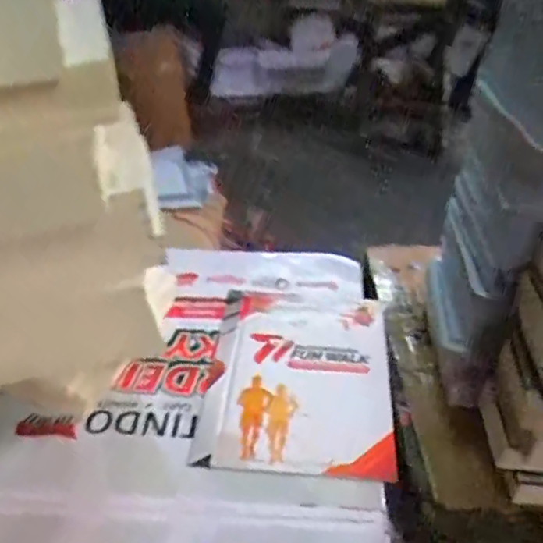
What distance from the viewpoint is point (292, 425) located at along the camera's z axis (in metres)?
0.48

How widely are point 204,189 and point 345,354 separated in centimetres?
167.5

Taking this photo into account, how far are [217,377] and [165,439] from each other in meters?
0.08

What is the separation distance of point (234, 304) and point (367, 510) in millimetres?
252

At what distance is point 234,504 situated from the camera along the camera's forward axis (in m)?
0.43

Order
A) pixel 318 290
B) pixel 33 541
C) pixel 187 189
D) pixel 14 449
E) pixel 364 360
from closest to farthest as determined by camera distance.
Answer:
pixel 33 541
pixel 14 449
pixel 364 360
pixel 318 290
pixel 187 189

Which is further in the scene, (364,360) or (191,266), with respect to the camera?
(191,266)

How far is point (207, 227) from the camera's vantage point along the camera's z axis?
2.04 m

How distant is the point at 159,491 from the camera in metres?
0.43

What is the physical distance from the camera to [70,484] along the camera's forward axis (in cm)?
43.6

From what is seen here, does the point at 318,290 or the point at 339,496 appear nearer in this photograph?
the point at 339,496

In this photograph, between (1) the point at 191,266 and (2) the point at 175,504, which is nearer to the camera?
(2) the point at 175,504

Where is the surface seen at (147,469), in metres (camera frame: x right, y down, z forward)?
(-0.099, 0.159, 0.449)

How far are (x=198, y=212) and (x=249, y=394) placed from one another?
5.190 feet

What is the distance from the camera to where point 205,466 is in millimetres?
452

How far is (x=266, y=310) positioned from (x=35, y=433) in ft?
0.81

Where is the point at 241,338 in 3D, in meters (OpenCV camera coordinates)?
(-0.030, 0.068, 0.565)

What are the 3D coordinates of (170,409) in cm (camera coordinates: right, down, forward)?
(-8.9, 12.2, 49.3)

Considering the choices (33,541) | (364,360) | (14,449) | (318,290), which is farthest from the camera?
(318,290)

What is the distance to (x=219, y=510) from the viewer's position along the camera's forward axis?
0.42m

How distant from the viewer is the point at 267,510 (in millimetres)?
424

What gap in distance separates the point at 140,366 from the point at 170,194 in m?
1.77

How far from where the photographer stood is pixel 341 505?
42.6 cm
